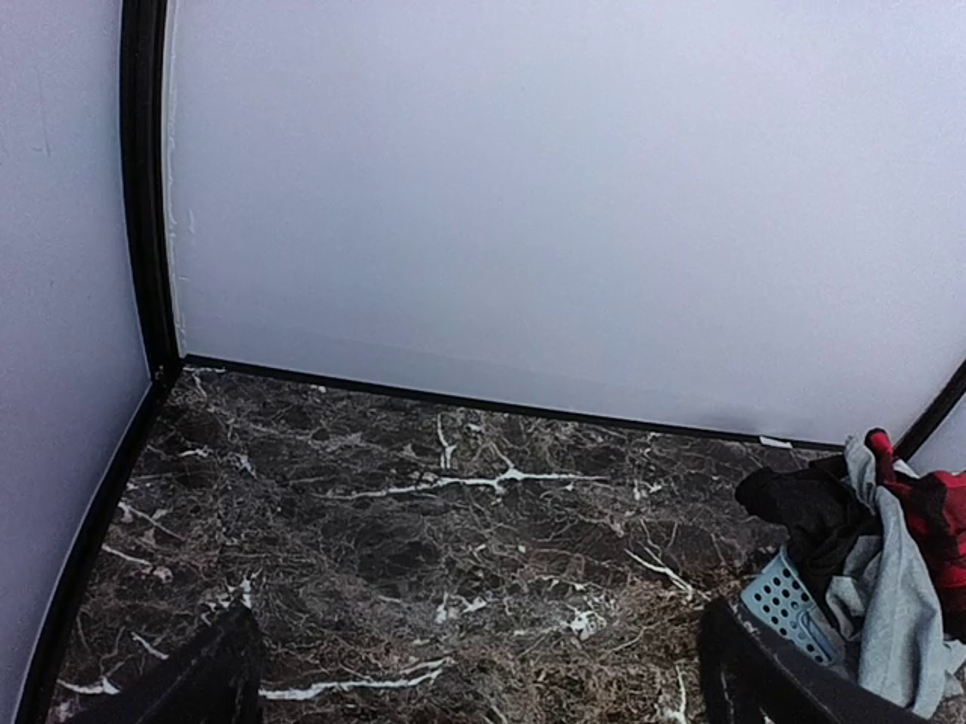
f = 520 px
- three-part TCP move to the cloth seen at x=883, y=602 (centimetres; count right and down and forward as positive): [30.8, 18.7, 11.6]
